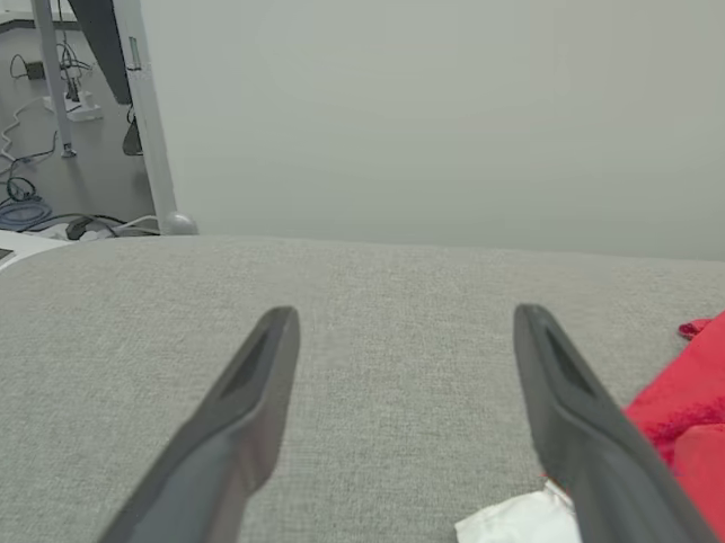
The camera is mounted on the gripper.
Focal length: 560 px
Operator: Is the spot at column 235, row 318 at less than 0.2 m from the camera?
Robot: No
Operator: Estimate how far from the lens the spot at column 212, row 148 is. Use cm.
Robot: Approximately 66.3 cm.
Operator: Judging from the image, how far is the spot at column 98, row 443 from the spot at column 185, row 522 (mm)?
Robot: approx 234 mm
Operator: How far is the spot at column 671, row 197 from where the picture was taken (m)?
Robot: I'd say 0.618 m.
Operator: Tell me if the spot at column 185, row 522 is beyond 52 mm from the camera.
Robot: Yes
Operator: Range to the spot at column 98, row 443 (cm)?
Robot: Depth: 26.7 cm.
